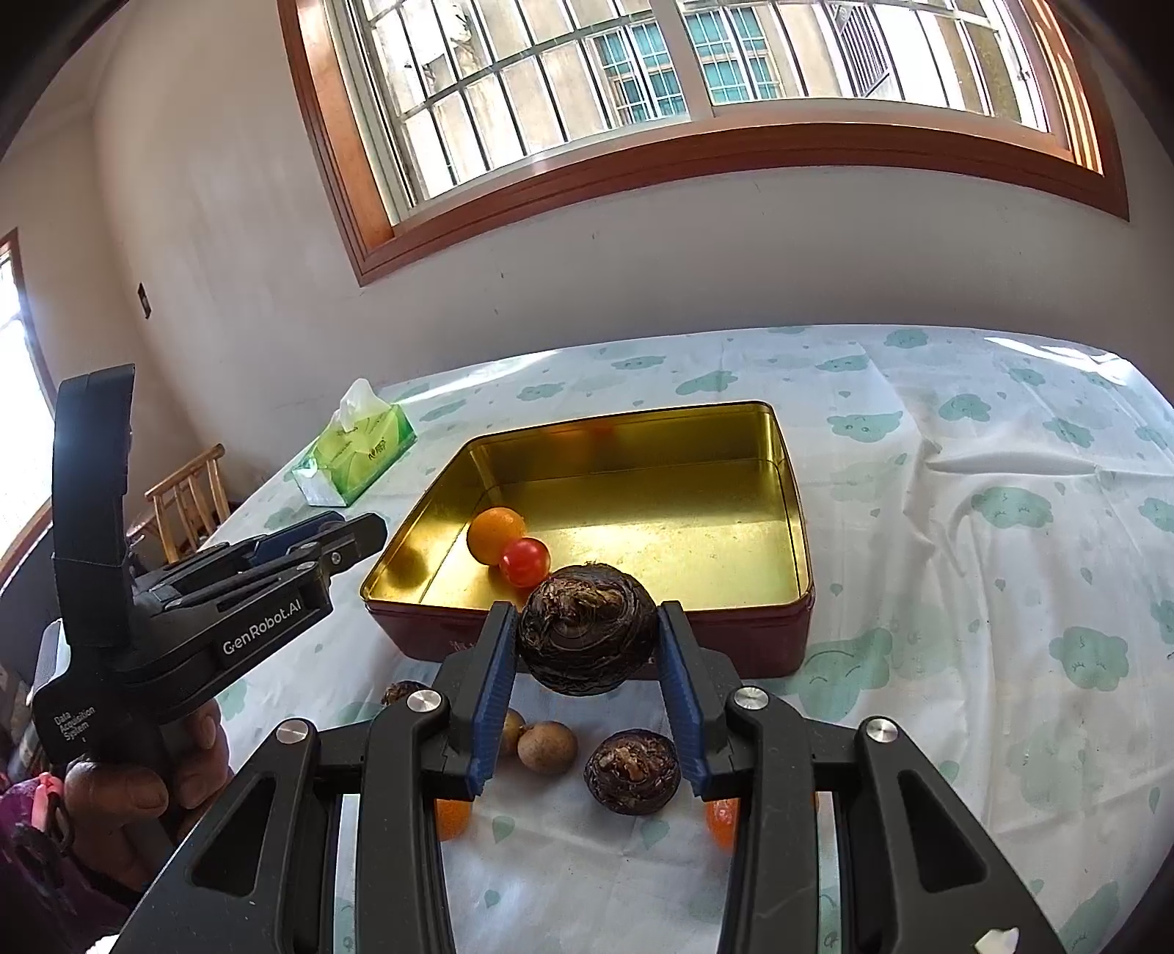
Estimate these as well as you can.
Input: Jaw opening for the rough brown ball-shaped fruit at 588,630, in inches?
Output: 1.4
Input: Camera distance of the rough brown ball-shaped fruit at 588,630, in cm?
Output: 10.6
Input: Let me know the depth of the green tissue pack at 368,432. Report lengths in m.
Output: 0.463
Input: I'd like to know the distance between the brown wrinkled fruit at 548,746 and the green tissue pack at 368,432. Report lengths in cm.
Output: 41.4
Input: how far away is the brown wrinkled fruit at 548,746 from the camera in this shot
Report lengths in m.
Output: 0.166
